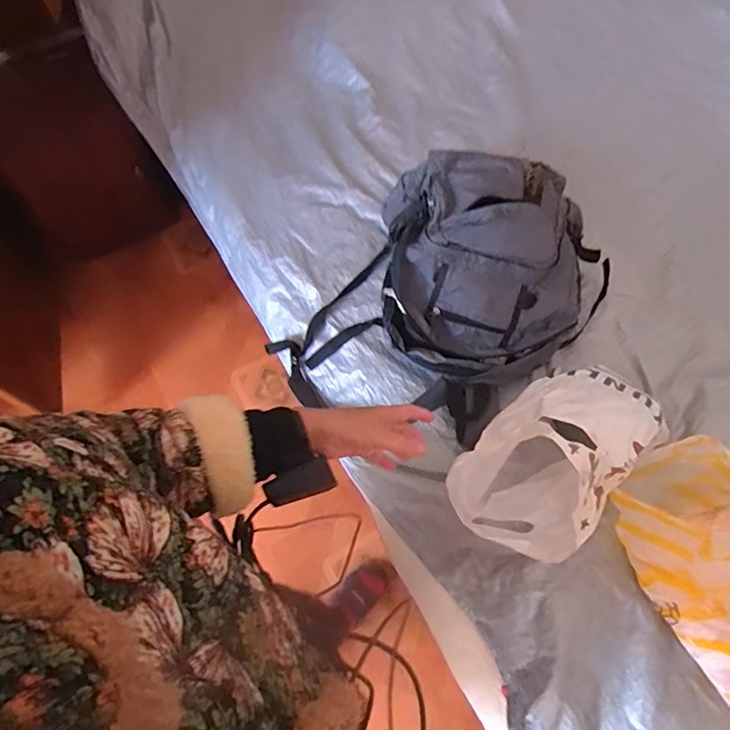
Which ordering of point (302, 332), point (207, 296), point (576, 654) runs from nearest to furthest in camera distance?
1. point (576, 654)
2. point (302, 332)
3. point (207, 296)

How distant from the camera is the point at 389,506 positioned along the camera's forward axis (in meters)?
0.789

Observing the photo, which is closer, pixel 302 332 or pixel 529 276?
pixel 529 276

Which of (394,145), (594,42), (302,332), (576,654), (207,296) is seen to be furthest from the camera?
(207,296)

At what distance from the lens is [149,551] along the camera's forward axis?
0.268m

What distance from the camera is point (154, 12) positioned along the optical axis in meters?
1.085

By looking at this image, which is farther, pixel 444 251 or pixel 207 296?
pixel 207 296

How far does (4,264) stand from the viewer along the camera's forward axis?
150.6 cm

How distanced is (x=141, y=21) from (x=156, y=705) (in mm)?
1330

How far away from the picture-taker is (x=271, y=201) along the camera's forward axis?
1016 millimetres

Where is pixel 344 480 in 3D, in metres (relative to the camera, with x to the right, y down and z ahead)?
(-0.051, 0.285, 1.260)

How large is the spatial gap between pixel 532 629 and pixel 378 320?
0.519m

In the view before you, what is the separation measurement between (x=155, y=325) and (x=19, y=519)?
1379mm

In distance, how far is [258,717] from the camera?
0.918ft

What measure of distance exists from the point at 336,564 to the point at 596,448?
0.912 meters

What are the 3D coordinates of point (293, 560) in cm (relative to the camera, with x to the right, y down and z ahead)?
(-18.3, 50.2, 131.3)

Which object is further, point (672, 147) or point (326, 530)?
point (326, 530)

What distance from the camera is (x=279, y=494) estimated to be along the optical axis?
503mm

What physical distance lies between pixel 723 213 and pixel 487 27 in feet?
2.086

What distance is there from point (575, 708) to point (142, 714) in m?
0.599

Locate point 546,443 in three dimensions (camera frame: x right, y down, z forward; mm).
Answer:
(273, 118, 769)

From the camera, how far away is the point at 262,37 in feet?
4.111

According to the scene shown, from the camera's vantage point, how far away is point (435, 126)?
1054 millimetres
